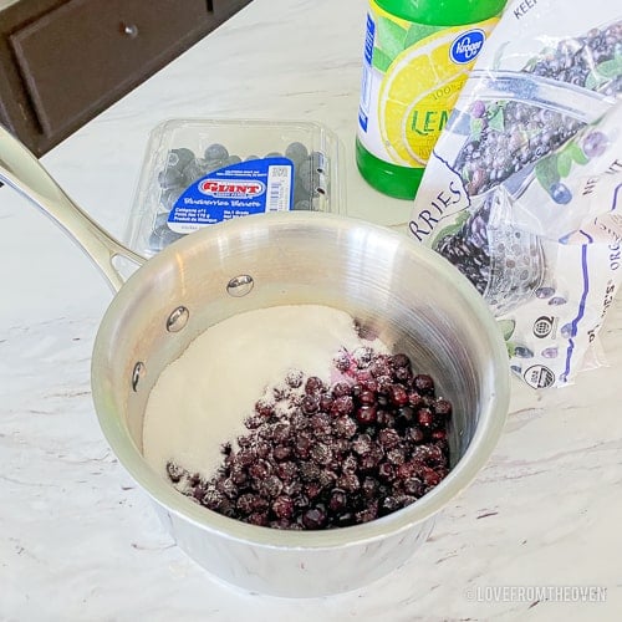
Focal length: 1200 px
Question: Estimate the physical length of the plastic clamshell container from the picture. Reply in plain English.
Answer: The maximum extent of the plastic clamshell container is roughly 10.5 centimetres.

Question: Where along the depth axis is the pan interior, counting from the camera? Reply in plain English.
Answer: The pan interior is at a depth of 53.0 centimetres.

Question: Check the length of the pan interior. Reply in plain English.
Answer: The actual length of the pan interior is close to 16.0 centimetres.

